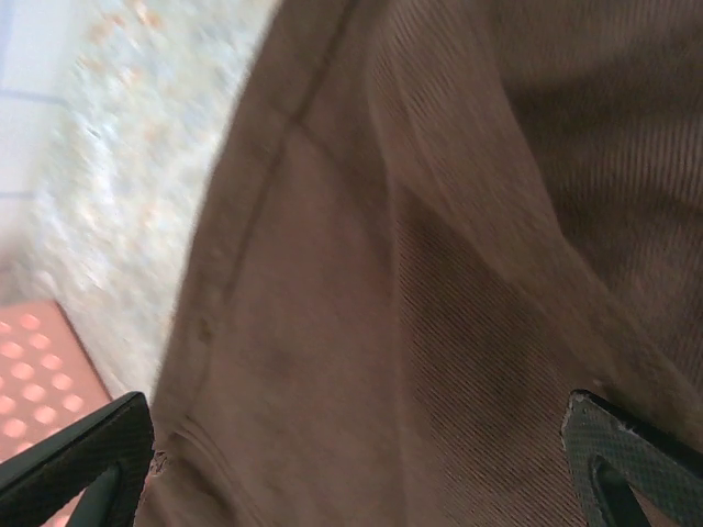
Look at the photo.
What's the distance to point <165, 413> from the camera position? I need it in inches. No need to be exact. Maybe 9 in.
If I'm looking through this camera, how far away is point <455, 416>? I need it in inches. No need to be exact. It's about 5 in away.
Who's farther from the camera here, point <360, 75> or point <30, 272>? It's point <30, 272>.
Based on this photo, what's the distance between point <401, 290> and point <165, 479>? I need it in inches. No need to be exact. 8 in or so.
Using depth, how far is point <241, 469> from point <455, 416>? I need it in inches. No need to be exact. 6 in
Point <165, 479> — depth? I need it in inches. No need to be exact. The camera is 9 in from point <165, 479>.
